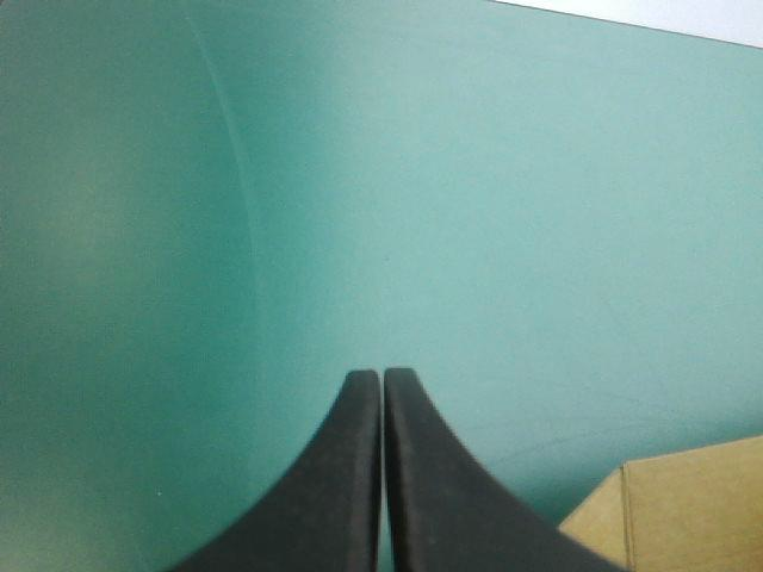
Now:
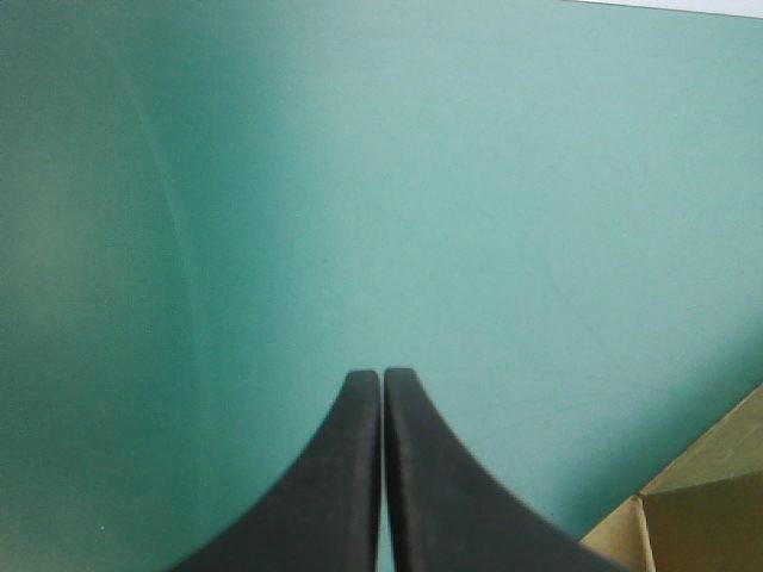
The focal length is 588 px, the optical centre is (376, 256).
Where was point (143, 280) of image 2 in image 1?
[215, 261]
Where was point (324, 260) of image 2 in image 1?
[386, 259]
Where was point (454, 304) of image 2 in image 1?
[508, 315]
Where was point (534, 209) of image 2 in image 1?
[593, 230]
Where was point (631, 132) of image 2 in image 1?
[694, 164]
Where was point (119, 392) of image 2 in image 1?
[186, 366]
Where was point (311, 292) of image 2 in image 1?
[371, 289]
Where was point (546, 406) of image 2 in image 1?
[590, 425]
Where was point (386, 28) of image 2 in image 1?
[462, 37]
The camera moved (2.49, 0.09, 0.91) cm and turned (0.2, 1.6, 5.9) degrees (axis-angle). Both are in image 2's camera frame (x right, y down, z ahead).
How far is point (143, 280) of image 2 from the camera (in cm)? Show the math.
In image 1: (215, 261)
Lens distortion: small
Without the rotation = (215, 261) rotated by (-0.2, -1.6, -5.9) degrees = (199, 281)
Disparity in x = 199 − 143 = 56 px
Pixels from centre = 199 − 376 = -177 px
Depth = (focal length × move right − pixels from centre × move ahead) / disparity = (588 × 2.49 − (-177) × 0.91) / 56 = (1464.12 − (-161.07)) / 56 = 1625.19 / 56 = 29.0 cm
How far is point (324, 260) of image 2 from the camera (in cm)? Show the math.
In image 1: (386, 259)
Lens distortion: small
Without the rotation = (386, 259) rotated by (-0.2, -1.6, -5.9) degrees = (370, 261)
Disparity in x = 370 − 324 = 46 px
Pixels from centre = 370 − 376 = -6 px
Depth = (focal length × move right − pixels from centre × move ahead) / disparity = (588 × 2.49 − (-6) × 0.91) / 46 = (1464.12 − (-5.46)) / 46 = 1469.58 / 46 = 31.9 cm
